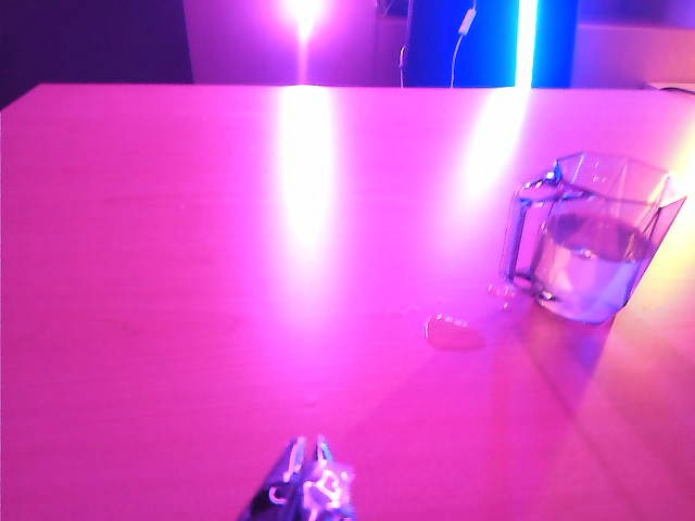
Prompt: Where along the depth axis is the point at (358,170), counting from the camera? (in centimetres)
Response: roughly 56.3 cm

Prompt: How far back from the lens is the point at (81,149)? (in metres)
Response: roughly 0.581 m

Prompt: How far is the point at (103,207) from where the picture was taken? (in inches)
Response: roughly 18.4 in

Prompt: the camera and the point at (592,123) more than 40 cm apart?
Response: yes

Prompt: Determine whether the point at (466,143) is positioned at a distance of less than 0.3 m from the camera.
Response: no

